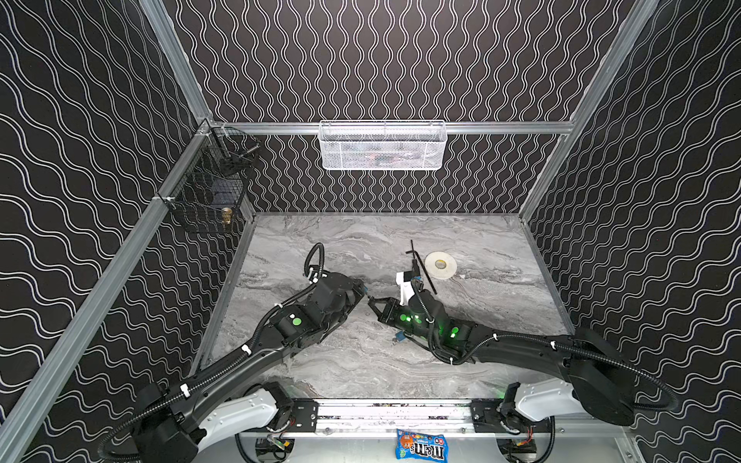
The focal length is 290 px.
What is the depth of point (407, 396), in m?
0.794
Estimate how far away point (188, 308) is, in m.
0.863
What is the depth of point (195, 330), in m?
0.897
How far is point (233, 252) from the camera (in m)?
1.140
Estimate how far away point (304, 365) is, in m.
0.845
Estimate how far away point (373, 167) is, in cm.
92.9
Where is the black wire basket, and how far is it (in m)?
(205, 196), 0.950 m
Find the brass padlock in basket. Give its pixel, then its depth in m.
(226, 211), 0.824 m
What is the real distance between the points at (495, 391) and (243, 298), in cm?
83.2
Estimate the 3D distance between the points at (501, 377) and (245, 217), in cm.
112.0
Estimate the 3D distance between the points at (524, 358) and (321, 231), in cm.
85.9
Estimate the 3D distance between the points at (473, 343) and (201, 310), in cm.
83.3
